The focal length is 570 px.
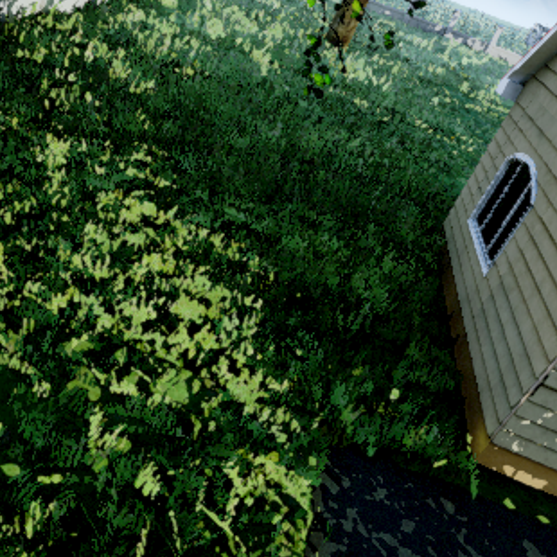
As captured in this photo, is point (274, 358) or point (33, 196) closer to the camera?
point (274, 358)

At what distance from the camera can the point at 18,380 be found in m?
5.89

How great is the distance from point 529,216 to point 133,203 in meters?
5.84

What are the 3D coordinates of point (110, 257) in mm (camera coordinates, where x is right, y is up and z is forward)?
(-2296, 297, 7610)

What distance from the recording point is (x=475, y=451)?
750cm

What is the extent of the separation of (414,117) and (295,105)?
519 centimetres

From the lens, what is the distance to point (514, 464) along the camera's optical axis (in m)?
7.37

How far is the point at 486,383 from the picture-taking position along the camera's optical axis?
786 cm

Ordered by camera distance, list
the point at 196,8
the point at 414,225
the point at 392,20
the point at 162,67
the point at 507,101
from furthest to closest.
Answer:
the point at 392,20 > the point at 507,101 > the point at 196,8 > the point at 162,67 > the point at 414,225

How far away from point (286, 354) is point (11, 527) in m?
3.91

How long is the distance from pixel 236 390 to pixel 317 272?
3.17m

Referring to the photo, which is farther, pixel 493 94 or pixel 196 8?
pixel 493 94

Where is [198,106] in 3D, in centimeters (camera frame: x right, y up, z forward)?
(-190, 407, 1312)

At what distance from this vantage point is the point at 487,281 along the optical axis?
9.02 meters

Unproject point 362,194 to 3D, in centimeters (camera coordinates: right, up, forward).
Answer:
(162, 171, 1163)

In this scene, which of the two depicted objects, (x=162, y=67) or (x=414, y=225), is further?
(x=162, y=67)

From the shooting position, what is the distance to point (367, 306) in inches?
352

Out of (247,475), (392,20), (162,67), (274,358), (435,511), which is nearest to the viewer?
(247,475)

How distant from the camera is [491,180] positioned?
1047 centimetres

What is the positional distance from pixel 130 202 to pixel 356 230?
14.7 ft

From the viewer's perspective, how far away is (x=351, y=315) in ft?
27.1

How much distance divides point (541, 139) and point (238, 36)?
47.3ft

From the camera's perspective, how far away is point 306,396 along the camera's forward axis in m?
6.95
